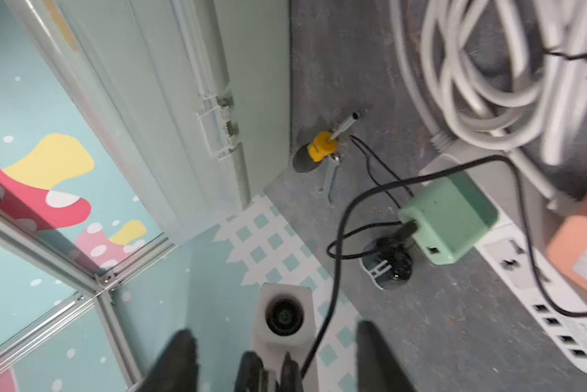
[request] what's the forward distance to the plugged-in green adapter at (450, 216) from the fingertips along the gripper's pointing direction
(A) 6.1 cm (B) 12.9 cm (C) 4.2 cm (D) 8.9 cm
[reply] (B)
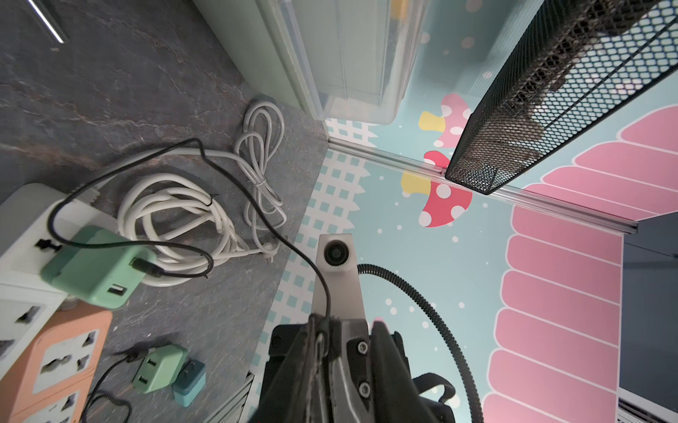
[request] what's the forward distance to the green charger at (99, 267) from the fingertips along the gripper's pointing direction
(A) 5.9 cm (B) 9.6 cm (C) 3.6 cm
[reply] (A)
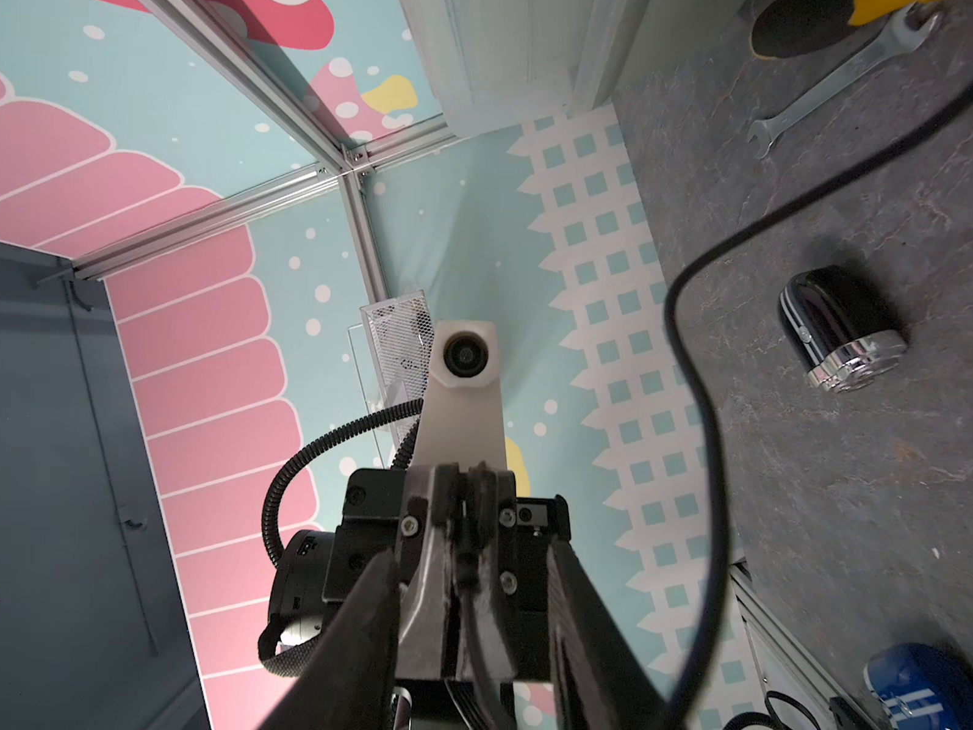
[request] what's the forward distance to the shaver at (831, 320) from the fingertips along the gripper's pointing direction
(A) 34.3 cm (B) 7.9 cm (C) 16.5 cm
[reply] (C)
